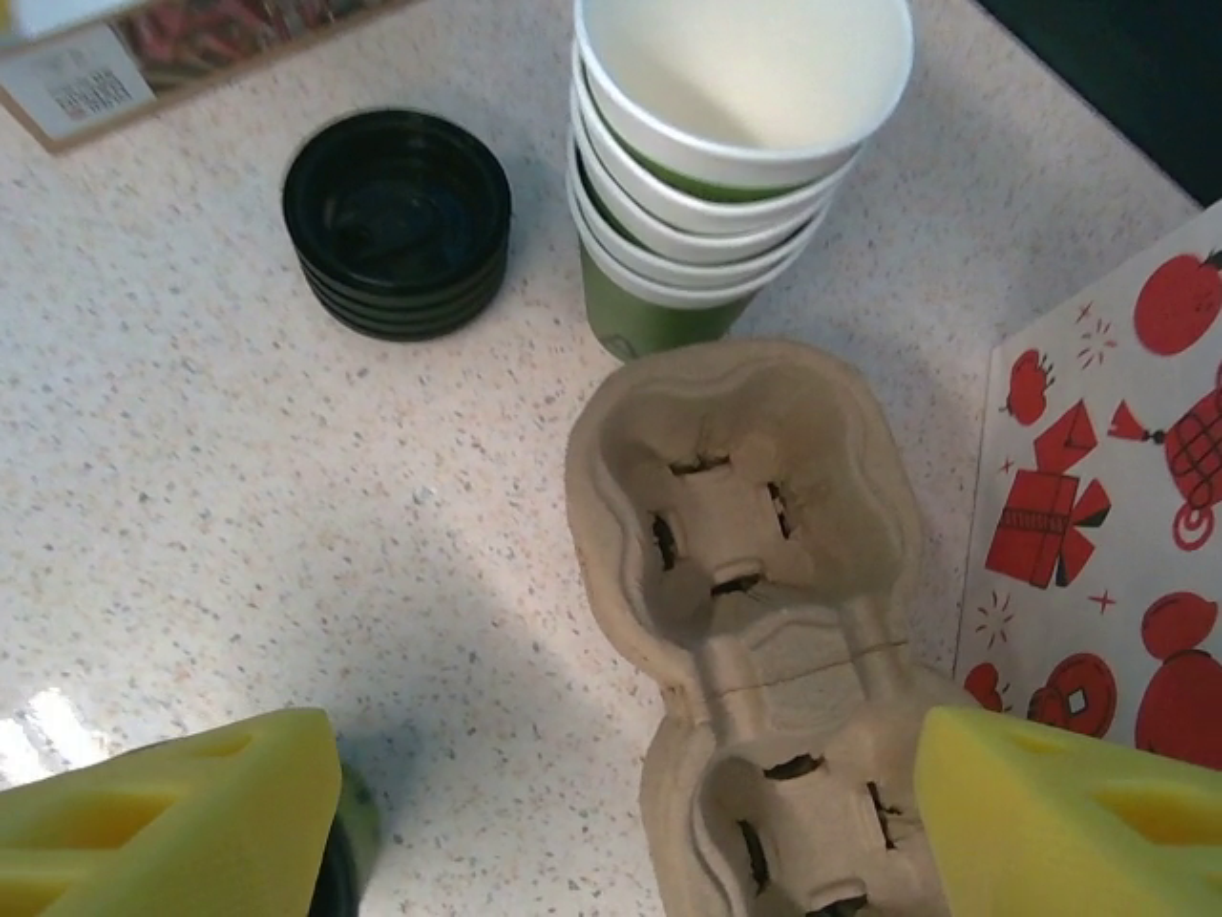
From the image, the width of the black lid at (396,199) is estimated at 89 mm.
